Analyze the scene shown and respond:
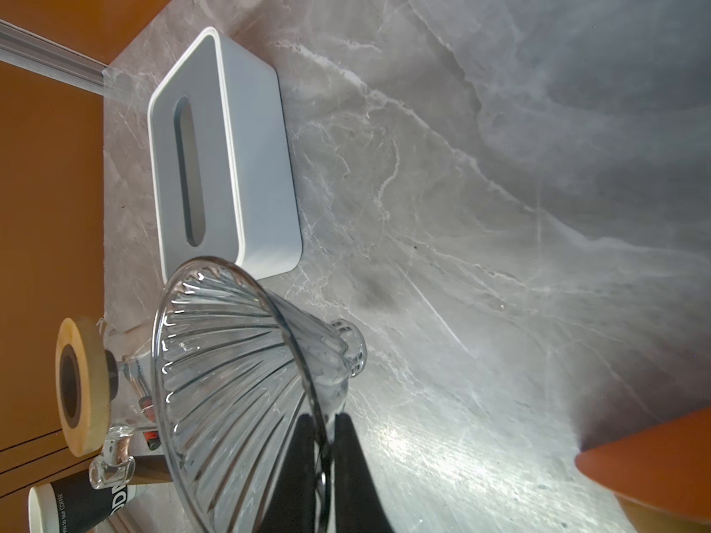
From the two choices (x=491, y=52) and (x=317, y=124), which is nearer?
(x=491, y=52)

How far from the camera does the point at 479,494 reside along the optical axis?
0.592 feet

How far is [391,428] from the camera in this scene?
20.9cm

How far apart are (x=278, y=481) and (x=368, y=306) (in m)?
0.150

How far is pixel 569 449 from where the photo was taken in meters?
0.158

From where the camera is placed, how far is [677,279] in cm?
13.7

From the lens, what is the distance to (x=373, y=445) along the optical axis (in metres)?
0.216

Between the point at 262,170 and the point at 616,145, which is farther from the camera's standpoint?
the point at 262,170

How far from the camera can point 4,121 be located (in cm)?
43.5

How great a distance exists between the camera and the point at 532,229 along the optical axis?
163 mm

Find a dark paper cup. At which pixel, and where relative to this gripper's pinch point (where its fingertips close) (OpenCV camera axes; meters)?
(74,503), offset (-0.373, 0.254, 0.287)

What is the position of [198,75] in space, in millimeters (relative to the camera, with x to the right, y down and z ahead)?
(-124, -140, 220)

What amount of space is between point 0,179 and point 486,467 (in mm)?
743

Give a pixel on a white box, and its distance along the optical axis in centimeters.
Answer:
[258, 184], 21.2 centimeters

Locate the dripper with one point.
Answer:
(236, 378)

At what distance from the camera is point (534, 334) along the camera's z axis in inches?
6.44

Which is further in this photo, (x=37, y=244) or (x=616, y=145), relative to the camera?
(x=37, y=244)

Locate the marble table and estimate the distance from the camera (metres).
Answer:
[513,231], 0.167 metres

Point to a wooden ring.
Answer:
(81, 383)

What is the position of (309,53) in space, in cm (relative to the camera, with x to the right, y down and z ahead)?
(-3.8, -16.2, 23.7)

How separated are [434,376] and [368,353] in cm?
4.7

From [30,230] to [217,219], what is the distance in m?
0.530
